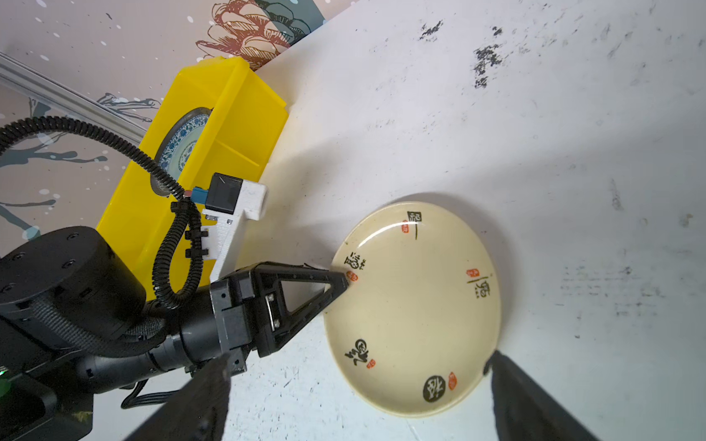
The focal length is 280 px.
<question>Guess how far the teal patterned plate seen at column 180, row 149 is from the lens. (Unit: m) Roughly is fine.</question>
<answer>0.48 metres</answer>
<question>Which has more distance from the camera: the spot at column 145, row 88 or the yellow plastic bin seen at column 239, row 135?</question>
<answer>the spot at column 145, row 88</answer>
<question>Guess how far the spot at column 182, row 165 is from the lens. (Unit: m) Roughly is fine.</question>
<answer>0.47 metres</answer>
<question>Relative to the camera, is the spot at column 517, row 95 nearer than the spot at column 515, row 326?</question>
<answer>no</answer>
